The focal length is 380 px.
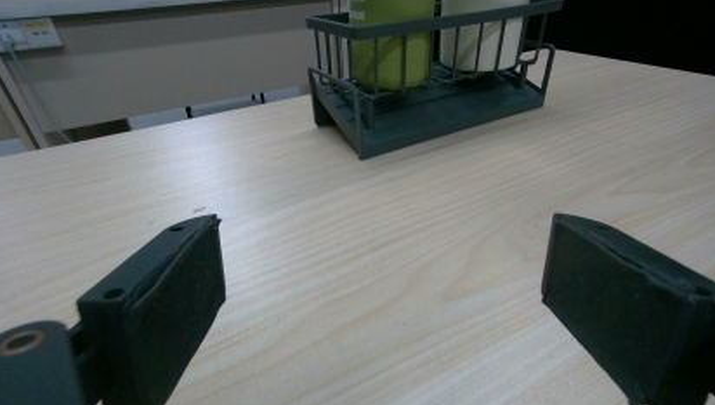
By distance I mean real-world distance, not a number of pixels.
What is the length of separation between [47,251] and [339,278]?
18.6cm

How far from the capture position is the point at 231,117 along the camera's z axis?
42.6cm

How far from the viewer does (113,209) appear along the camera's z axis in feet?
0.883

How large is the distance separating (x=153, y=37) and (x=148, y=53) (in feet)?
0.193

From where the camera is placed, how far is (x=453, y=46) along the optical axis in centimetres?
36.1

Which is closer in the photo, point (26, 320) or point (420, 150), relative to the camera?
point (26, 320)

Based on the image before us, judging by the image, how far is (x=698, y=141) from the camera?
1.063 ft

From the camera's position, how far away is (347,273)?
20.4 centimetres

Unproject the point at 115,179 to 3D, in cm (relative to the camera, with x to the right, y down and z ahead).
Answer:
(-20.1, -1.9, 30.8)

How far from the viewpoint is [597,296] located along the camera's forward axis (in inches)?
3.13

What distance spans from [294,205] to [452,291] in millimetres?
125

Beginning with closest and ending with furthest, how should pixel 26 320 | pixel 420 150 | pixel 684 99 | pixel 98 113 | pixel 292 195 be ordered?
pixel 26 320
pixel 292 195
pixel 420 150
pixel 684 99
pixel 98 113

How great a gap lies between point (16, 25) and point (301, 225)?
1.447 metres

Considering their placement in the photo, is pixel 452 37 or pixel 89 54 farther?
pixel 89 54

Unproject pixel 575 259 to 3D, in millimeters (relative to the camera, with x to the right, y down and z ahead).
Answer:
(50, 13, 86)

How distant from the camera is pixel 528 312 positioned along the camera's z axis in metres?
0.177

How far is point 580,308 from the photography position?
8.5cm

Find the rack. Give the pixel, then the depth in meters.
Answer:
(429,108), 0.359 meters
